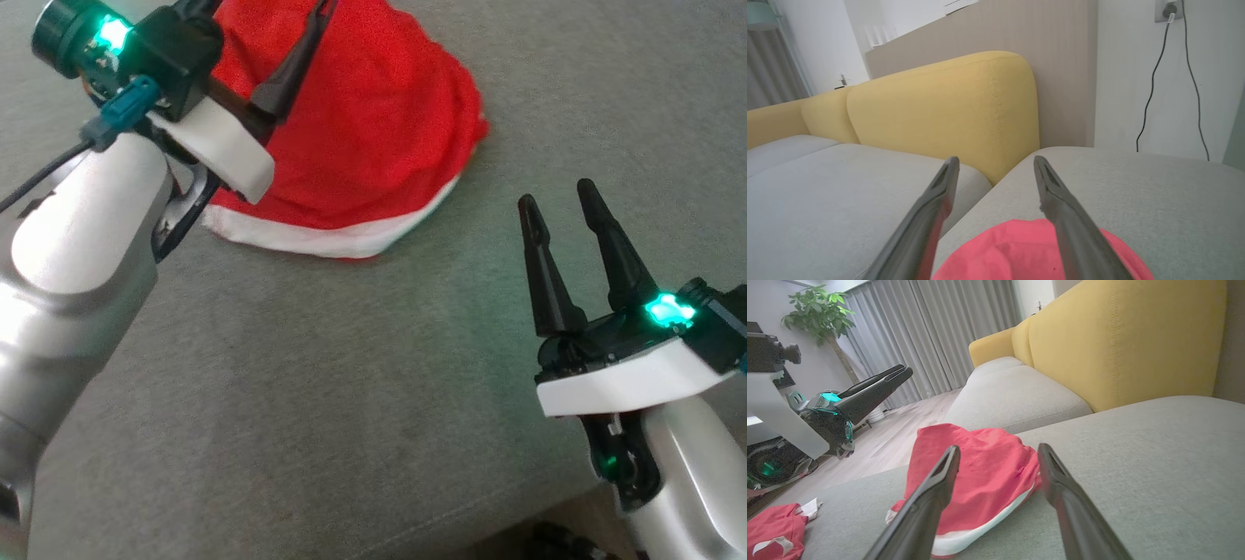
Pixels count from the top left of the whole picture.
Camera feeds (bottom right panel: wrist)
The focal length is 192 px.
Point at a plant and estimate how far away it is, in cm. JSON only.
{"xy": [816, 308], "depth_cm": 221.3}
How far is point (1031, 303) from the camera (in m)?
2.252
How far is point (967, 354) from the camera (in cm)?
339.6
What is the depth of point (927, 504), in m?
0.070
